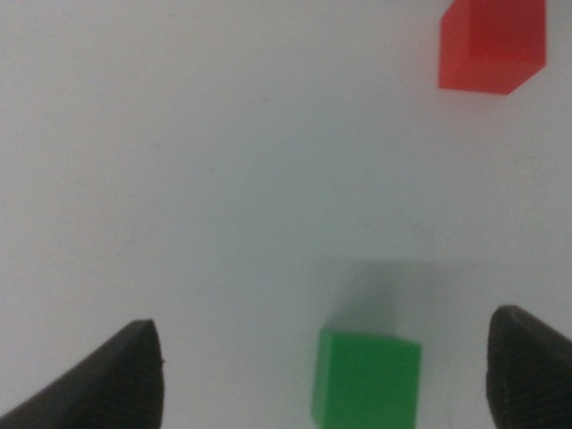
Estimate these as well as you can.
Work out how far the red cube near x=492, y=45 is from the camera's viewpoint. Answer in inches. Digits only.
12.3
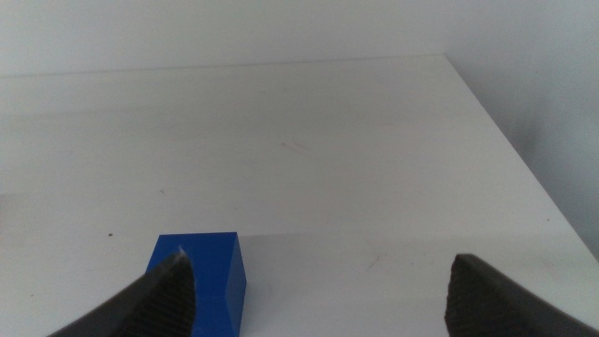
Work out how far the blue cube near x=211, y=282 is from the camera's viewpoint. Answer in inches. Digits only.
9.8
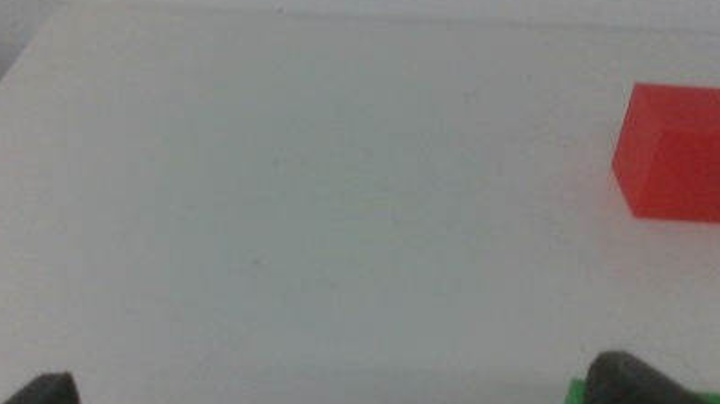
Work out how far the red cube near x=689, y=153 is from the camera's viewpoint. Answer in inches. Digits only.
16.0
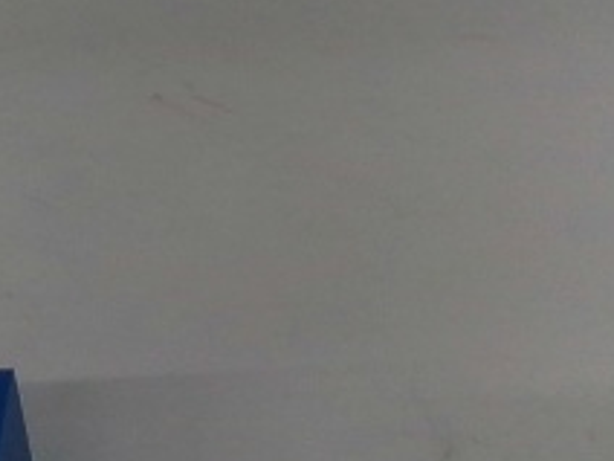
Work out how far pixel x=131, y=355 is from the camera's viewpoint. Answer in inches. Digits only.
14.1
